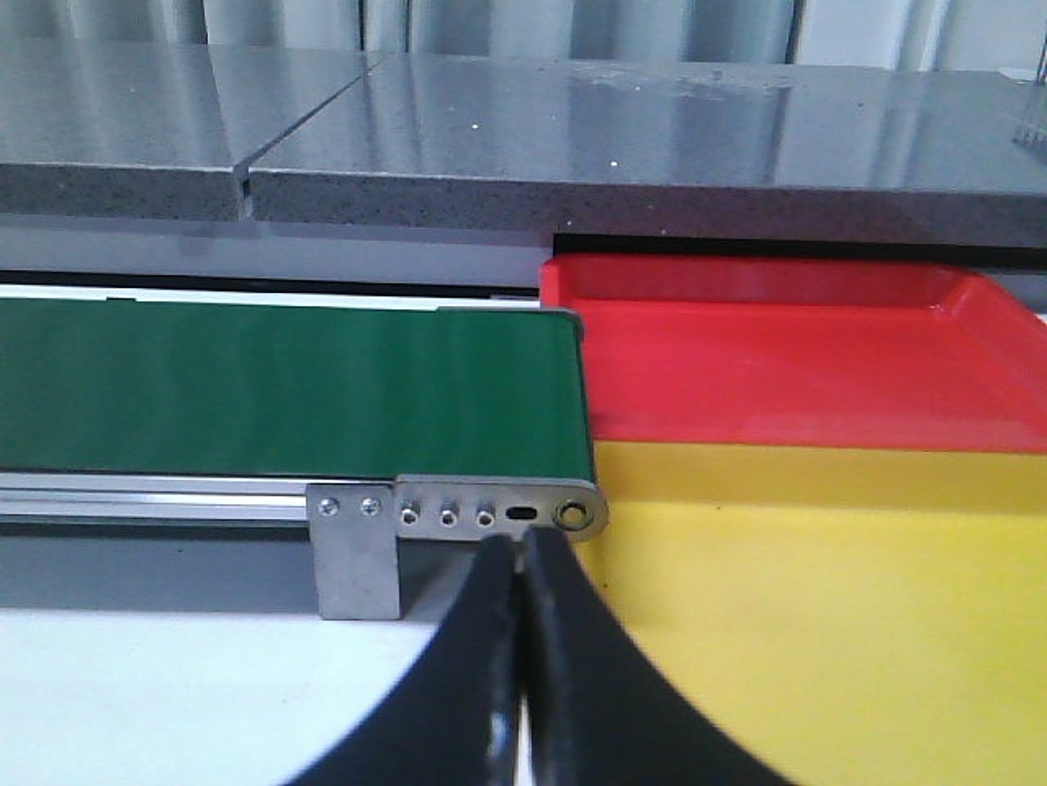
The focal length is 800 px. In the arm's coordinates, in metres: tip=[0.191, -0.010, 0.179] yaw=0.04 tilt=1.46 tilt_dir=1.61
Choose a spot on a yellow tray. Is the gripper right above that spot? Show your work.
Yellow tray: pixel (844, 601)
Going straight down, the gripper lands: below the image
Gap right in the image: about 0.133 m
Gap up in the image: about 0.175 m
Image right, in the arm's axes = (cos(yaw), sin(yaw)) = (cos(0.04), sin(0.04)) = (0.999, 0.040)
Image up, in the arm's axes = (-sin(yaw), cos(yaw)) = (-0.040, 0.999)
Move = gap right * image right + gap up * image up = 0.133 * (0.999, 0.040) + 0.175 * (-0.040, 0.999) = (0.126, 0.180) m
Target = tip + move = (0.191, -0.010) + (0.126, 0.180) = (0.317, 0.170) m
Length of the move = sqrt(0.126^2 + 0.180^2) = 0.220 m
Lined up (within 0.02 m)? 0.220 >= 0.02, so no
